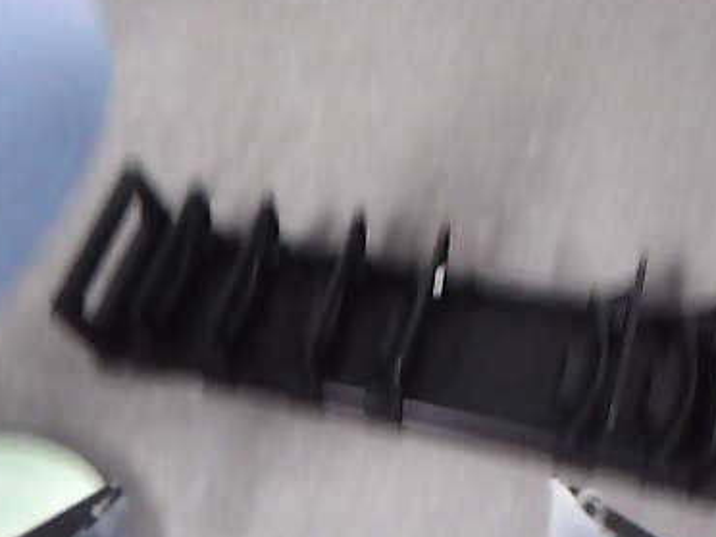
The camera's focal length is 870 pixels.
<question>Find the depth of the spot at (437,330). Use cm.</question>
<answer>Close to 56.0 cm.</answer>
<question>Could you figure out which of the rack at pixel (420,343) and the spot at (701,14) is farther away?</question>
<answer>The spot at (701,14) lies farther out.</answer>
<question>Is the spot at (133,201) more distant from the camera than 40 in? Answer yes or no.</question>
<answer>No.</answer>
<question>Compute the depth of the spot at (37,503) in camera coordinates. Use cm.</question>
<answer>Around 54.2 cm.</answer>
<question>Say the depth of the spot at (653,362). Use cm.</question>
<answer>I'd say 52.3 cm.</answer>
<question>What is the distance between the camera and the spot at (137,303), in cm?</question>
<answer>56.3 cm, roughly.</answer>
